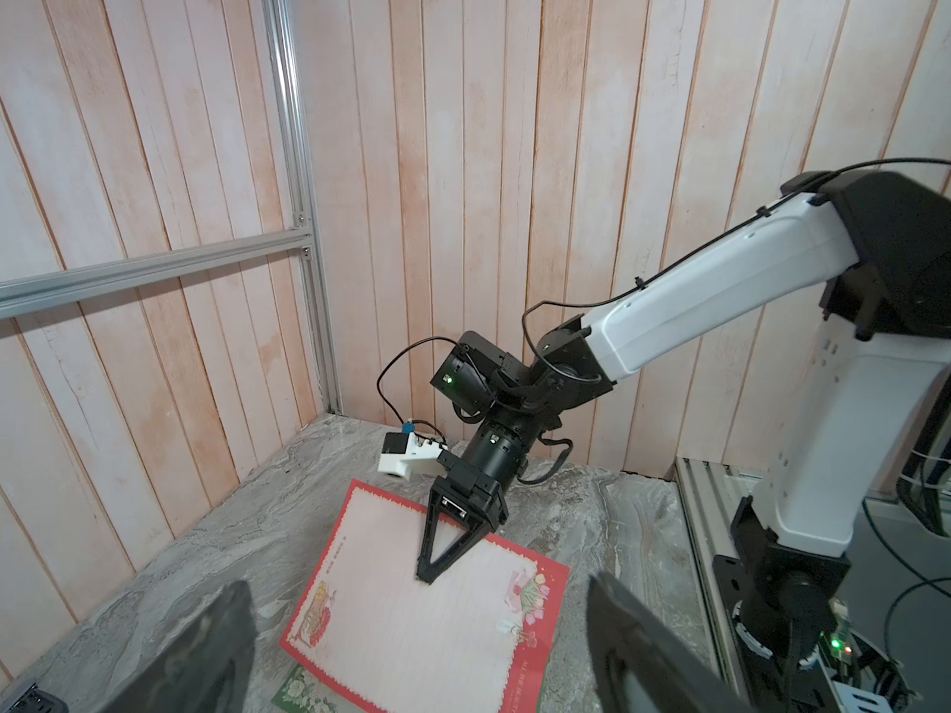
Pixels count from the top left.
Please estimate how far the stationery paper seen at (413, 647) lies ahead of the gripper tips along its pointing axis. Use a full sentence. Along where the gripper points, the separation between its tips and the stationery paper seen at (413, 647) is 0.147m.
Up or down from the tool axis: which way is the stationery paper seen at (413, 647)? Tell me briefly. Move down.
